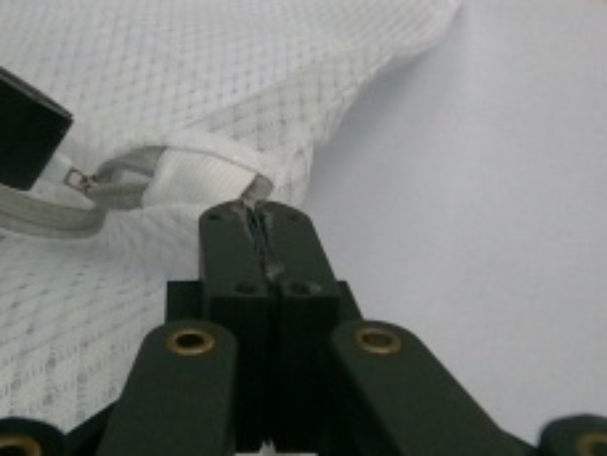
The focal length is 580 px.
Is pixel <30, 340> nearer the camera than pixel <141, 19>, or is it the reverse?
Pixel <30, 340>
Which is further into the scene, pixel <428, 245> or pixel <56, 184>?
Pixel <428, 245>
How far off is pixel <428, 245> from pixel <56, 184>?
12.9 cm
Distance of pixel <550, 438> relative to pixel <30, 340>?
11.6 cm
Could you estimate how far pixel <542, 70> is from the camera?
32.4 cm
